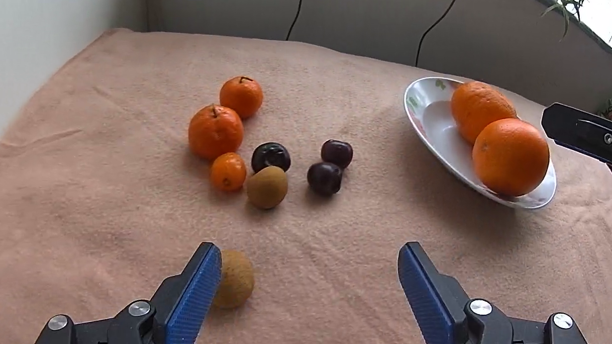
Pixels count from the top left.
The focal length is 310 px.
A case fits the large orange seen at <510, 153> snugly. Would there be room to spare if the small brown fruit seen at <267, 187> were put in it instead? yes
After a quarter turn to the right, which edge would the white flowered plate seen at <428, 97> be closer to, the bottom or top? bottom
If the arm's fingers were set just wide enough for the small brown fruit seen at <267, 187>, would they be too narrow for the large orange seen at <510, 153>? yes
